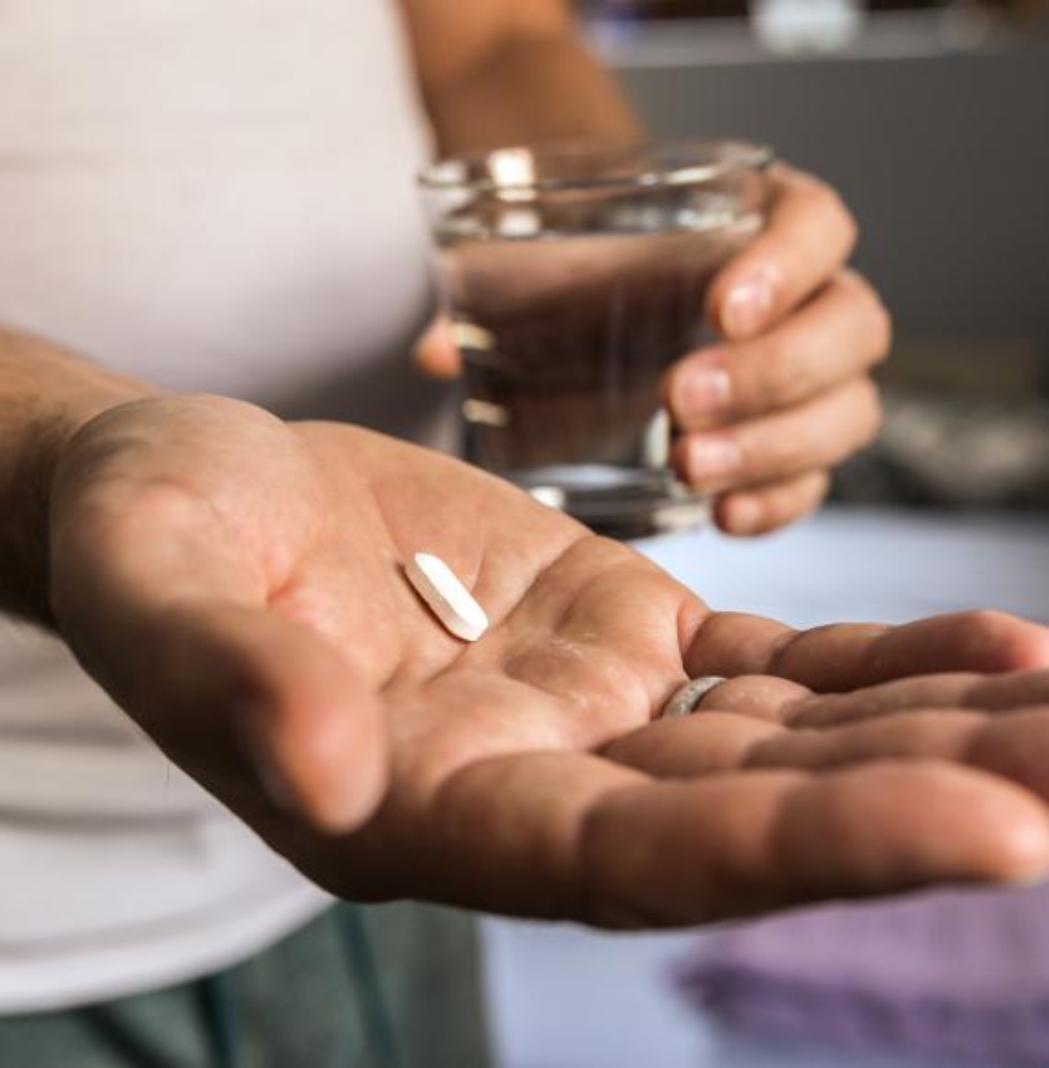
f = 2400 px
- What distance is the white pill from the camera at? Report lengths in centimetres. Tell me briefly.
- 41.1cm, roughly.
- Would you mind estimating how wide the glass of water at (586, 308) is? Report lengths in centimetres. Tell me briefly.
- About 8.0cm, judging by the image.
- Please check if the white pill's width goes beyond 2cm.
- no
